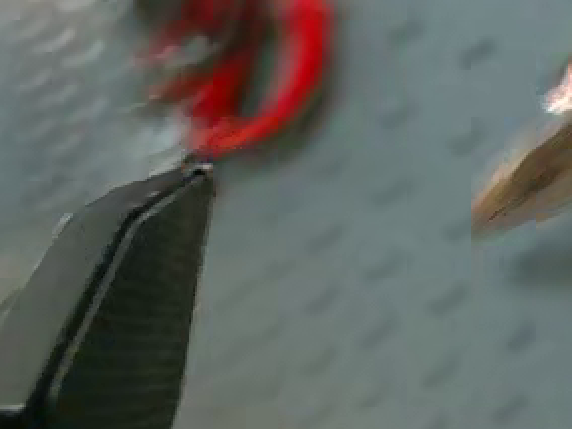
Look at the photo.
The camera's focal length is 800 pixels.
Out of the surface at x=377, y=333 and the surface at x=512, y=393, the one further from the camera is the surface at x=377, y=333.
Out of the surface at x=291, y=31 and the surface at x=182, y=244, the one further from the camera is the surface at x=291, y=31.
Out of the surface at x=327, y=208 and the surface at x=83, y=57, the one further from the camera is the surface at x=83, y=57.
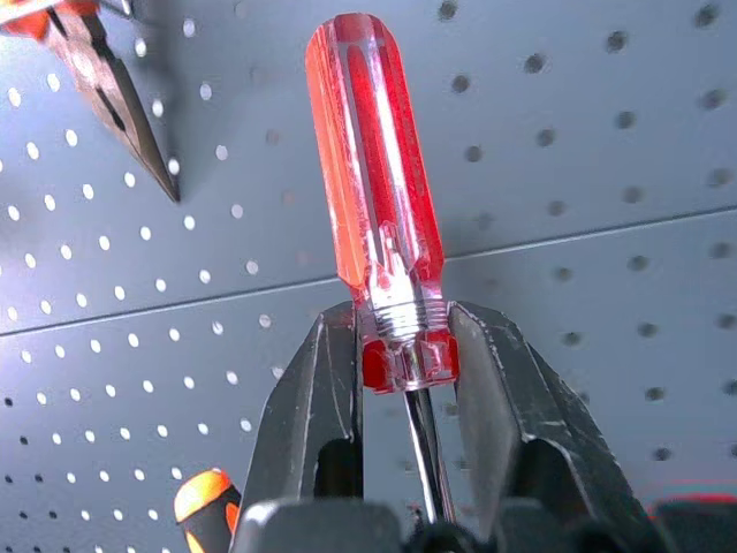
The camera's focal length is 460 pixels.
Out of the surface at x=394, y=45 and the surface at x=60, y=466, the one further from the camera is the surface at x=60, y=466.
Out of the surface at x=599, y=136 and the surface at x=332, y=118, the one further from the camera is the surface at x=599, y=136.
